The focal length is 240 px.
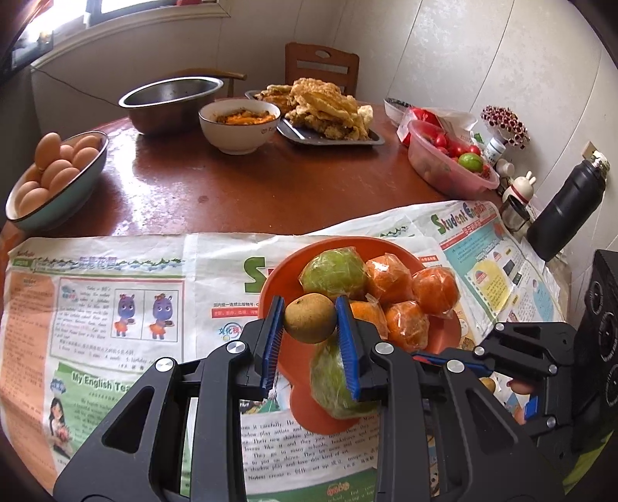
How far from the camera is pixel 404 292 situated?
0.17m

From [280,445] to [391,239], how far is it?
22.7 cm

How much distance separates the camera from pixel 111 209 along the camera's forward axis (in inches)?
8.00

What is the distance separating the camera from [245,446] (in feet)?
0.36

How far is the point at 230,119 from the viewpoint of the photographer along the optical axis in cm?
30.0

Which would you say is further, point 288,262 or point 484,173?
point 484,173

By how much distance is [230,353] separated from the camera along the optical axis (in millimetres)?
76

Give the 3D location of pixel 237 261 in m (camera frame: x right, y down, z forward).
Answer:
(-0.059, 0.011, 0.191)

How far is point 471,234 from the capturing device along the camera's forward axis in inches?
12.32

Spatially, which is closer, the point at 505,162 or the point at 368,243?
the point at 368,243

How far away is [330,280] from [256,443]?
126mm

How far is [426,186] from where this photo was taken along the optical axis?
370mm

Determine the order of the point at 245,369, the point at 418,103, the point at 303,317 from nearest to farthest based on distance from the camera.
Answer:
the point at 245,369
the point at 303,317
the point at 418,103

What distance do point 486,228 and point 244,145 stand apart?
1.355 feet

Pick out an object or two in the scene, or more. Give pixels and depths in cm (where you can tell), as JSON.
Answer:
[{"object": "black flask", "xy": [568, 208]}, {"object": "English-language newspaper", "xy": [115, 309], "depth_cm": 14.2}, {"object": "steel basin", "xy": [169, 96], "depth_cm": 33.7}, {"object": "round brown desk", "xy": [240, 192], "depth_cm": 25.8}, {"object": "small brown-yellow round fruit", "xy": [309, 317], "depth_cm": 10.8}, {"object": "orange bowl", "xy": [278, 278], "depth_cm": 17.0}]

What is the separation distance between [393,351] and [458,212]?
13.24 inches

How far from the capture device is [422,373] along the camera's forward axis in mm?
69

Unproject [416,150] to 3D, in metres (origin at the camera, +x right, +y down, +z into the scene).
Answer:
(0.188, -0.171, 0.364)
